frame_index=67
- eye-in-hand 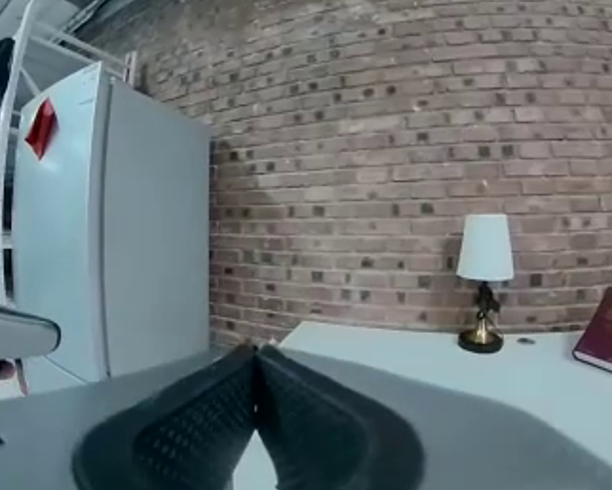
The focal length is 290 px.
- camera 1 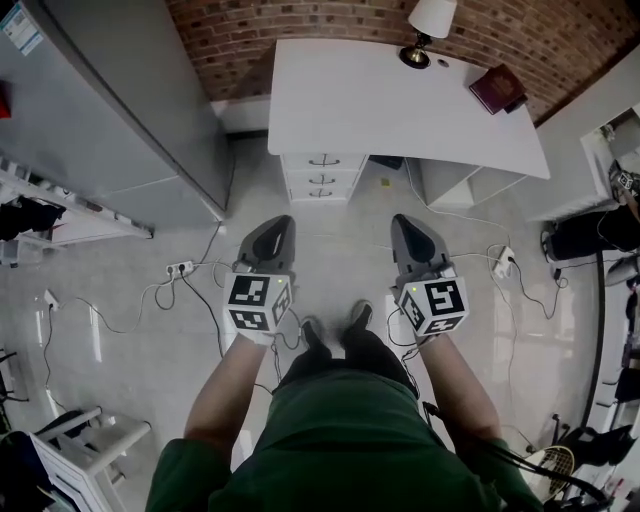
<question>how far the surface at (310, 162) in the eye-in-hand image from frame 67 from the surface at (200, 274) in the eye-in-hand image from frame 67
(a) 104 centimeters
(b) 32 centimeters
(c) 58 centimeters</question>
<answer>c</answer>
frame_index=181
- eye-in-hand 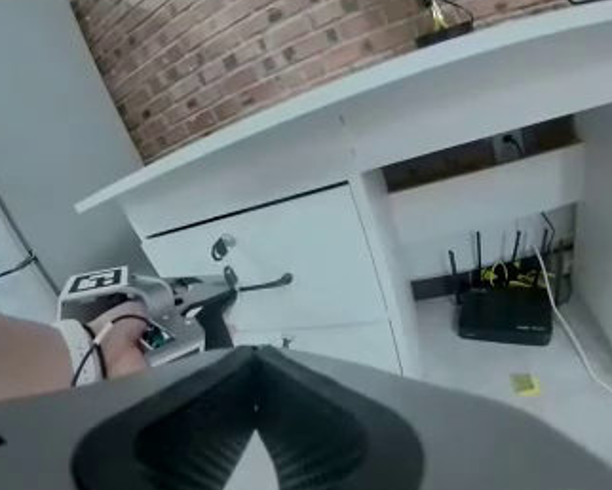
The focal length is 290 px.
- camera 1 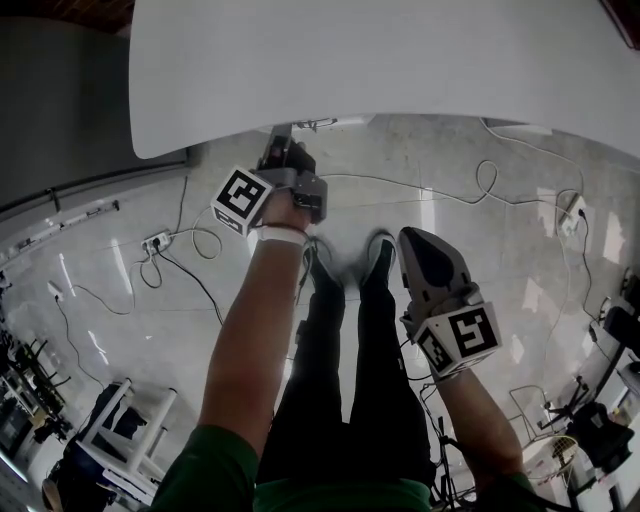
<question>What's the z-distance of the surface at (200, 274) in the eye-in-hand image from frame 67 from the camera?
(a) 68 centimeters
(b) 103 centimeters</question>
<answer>b</answer>
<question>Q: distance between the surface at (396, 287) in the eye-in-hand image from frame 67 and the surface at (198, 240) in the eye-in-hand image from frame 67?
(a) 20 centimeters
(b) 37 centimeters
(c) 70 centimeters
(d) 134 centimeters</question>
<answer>c</answer>
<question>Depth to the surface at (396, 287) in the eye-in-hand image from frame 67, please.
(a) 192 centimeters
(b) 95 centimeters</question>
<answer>b</answer>
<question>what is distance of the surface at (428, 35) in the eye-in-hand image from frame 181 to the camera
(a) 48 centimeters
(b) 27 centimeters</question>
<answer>a</answer>
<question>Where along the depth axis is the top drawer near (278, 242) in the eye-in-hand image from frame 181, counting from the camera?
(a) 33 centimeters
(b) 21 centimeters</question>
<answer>a</answer>
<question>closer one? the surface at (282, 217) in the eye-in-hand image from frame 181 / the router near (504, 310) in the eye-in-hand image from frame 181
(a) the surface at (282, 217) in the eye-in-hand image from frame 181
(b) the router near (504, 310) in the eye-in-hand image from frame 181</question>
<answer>a</answer>
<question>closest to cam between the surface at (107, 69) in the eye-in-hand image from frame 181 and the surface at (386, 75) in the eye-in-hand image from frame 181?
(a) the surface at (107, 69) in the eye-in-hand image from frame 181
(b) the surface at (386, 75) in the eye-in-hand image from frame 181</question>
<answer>b</answer>
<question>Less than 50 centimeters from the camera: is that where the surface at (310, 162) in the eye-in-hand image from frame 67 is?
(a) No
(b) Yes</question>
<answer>a</answer>
